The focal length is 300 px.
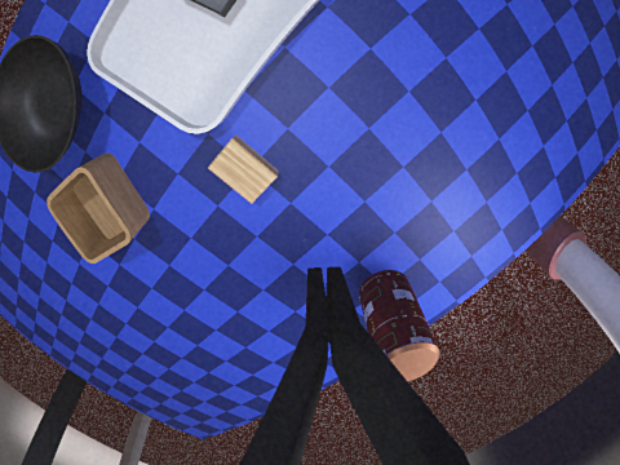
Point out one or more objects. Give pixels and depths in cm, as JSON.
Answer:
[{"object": "can", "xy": [398, 323], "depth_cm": 27.3}, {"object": "block", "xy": [243, 169], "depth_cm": 26.3}, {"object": "bowl", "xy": [36, 103], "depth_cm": 21.7}, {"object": "tray", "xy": [92, 212], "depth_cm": 29.2}]

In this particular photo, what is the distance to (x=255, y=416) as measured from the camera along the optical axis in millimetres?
539

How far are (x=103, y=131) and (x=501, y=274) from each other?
5.104 feet

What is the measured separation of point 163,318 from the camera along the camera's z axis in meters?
0.383

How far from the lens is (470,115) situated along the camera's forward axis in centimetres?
26.2

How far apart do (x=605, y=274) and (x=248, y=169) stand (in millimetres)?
461

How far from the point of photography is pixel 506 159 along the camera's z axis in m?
0.285

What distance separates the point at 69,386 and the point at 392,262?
1.210 m

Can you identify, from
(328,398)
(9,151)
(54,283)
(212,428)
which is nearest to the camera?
(9,151)

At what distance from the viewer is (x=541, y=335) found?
156.5 cm

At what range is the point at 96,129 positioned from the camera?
0.248 m

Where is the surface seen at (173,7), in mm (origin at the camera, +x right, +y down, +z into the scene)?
(-121, -206, 196)

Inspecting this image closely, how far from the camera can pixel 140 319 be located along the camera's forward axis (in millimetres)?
385

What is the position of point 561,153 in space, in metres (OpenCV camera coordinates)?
(0.327, -0.102, 0.280)

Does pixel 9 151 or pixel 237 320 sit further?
pixel 237 320

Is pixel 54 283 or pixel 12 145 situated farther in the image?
pixel 54 283

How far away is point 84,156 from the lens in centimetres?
26.1

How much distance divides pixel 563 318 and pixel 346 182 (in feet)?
7.352
